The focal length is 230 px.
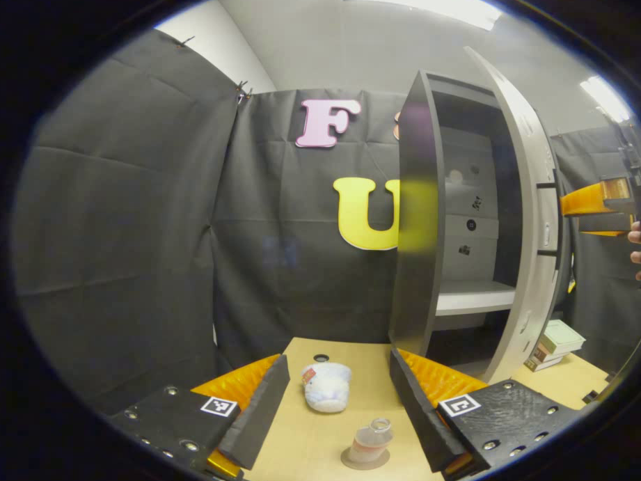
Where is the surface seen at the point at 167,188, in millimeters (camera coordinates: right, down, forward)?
(-589, -223, 683)

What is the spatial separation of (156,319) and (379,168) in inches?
44.47

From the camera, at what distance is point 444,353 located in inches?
20.21

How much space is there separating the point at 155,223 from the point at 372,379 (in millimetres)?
957

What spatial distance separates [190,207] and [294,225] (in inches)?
17.88

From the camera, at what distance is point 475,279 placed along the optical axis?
673mm

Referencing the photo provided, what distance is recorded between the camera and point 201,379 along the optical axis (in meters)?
0.696

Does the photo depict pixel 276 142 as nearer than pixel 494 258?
No

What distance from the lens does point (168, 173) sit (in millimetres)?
679

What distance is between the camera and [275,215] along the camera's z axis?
0.933m

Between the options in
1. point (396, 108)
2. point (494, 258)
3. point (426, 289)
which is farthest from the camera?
point (396, 108)

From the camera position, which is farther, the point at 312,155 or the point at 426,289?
the point at 312,155

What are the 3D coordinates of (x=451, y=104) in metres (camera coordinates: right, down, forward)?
(0.378, -0.471, 0.462)

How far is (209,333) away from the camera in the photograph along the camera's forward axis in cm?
80.5

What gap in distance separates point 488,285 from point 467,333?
0.708 ft

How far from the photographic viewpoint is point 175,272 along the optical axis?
705 mm

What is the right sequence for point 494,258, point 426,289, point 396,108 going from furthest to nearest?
point 396,108, point 494,258, point 426,289

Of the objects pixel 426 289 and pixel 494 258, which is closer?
pixel 426 289

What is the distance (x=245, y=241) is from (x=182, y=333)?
525 millimetres

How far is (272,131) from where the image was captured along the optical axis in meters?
0.967

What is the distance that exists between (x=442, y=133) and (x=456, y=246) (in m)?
0.494

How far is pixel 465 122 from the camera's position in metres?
0.564

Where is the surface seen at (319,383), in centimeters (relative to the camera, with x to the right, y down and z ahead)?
(-1.3, 41.2, 45.6)
